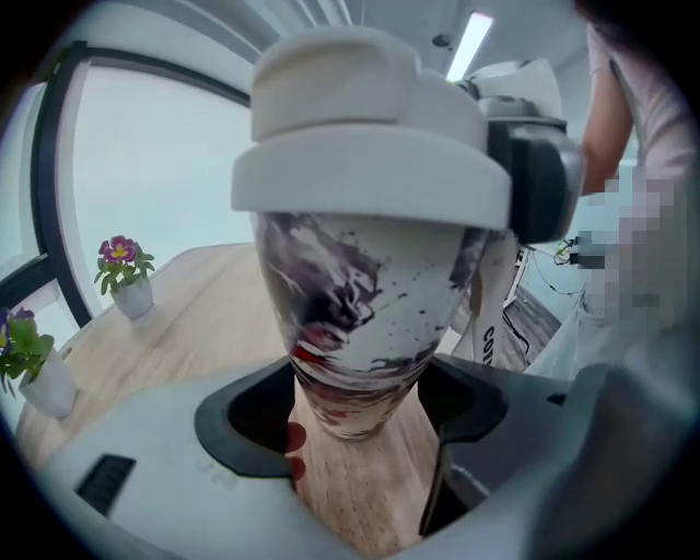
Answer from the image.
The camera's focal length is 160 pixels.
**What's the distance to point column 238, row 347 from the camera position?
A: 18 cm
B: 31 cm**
A

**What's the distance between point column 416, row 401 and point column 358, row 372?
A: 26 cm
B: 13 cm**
B

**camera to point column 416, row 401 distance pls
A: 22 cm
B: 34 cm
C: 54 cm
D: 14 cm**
D

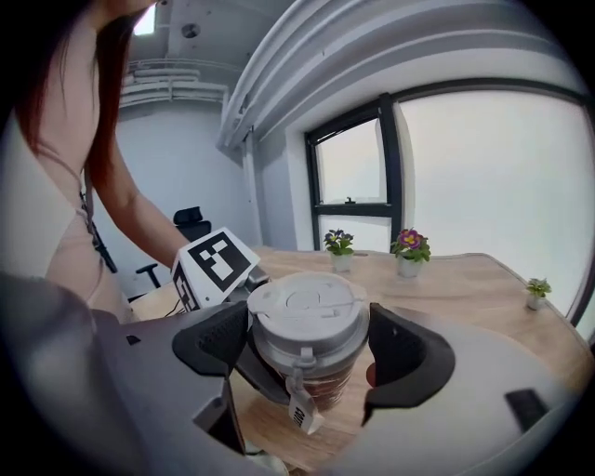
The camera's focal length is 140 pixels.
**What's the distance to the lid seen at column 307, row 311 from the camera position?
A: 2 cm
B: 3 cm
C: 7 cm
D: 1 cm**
C

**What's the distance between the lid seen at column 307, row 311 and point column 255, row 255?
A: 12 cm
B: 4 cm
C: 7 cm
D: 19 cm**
A

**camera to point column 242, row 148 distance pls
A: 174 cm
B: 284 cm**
A

